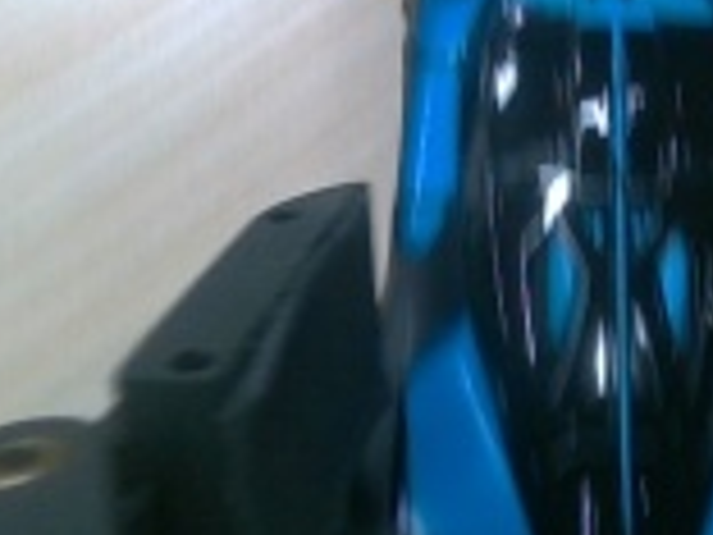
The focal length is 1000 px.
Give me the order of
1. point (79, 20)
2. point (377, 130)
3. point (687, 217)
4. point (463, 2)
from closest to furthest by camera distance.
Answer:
point (687, 217)
point (463, 2)
point (377, 130)
point (79, 20)

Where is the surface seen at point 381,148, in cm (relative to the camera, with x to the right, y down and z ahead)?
(0.5, -2.1, 17.7)

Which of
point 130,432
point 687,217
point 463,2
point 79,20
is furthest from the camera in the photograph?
point 79,20

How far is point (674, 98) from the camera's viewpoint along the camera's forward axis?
0.133m

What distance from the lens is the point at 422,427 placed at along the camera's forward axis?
0.121 m

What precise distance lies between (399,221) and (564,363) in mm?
34

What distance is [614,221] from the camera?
0.415 ft

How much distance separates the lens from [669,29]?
13.9cm

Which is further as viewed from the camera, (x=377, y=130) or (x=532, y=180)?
(x=377, y=130)

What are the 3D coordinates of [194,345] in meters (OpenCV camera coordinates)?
(-0.010, 0.005, 0.072)

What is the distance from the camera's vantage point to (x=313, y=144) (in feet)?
0.588

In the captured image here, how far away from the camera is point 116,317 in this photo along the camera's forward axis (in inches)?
6.69

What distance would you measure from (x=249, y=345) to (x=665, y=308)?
6.7 cm

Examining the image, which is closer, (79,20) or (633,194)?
(633,194)

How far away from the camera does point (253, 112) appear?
0.184 m

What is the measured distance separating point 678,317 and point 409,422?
0.117 feet

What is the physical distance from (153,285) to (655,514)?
0.092 meters

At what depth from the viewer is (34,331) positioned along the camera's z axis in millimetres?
171

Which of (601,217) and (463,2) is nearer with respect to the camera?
(601,217)

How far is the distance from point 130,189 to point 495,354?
8.2cm

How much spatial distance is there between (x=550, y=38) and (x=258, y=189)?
0.060 m

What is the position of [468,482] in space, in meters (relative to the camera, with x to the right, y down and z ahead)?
(0.013, 0.025, 0.118)

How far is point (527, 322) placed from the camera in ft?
0.408
